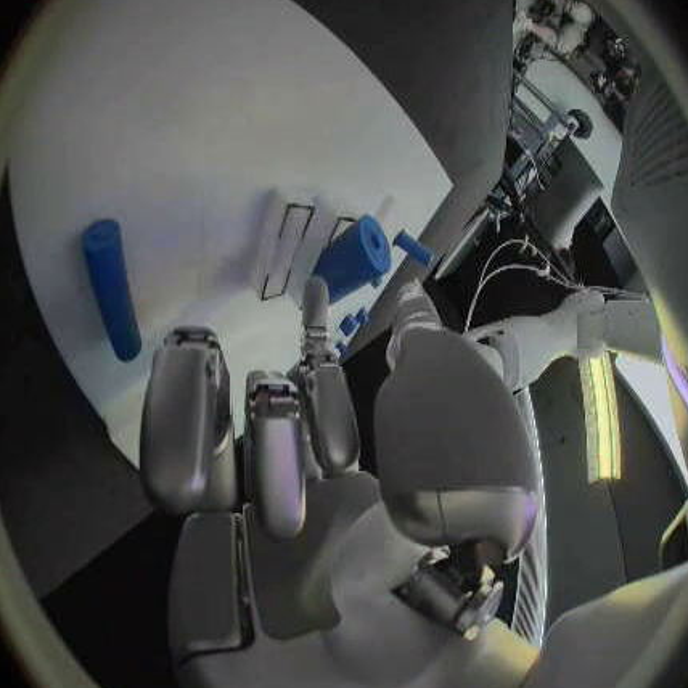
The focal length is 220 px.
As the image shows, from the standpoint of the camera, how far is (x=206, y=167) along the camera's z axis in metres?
0.066

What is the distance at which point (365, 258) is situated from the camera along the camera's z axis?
0.388 feet

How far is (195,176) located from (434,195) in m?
0.276

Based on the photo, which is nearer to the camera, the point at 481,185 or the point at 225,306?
the point at 225,306

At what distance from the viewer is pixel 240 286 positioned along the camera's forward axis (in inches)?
4.99

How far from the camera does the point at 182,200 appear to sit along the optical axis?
0.217 feet

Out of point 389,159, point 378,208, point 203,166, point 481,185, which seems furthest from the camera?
point 481,185

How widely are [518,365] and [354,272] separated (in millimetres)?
354

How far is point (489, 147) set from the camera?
0.264 meters

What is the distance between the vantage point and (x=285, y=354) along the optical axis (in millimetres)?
251

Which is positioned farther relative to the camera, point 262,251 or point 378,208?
point 378,208

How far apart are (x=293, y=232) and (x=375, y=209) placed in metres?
0.097

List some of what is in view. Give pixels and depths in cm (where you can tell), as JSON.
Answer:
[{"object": "blue rod", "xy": [110, 286]}, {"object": "thicker blue cylinder", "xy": [359, 254], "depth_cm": 12.0}]

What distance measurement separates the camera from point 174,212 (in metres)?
0.067

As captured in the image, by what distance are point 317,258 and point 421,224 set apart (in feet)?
0.715

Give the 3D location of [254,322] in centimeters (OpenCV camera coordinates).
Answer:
(-7.0, -1.4, 16.3)

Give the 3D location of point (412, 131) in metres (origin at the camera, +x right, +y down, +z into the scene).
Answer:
(0.051, -0.132, 0.132)

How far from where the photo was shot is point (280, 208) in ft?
0.322
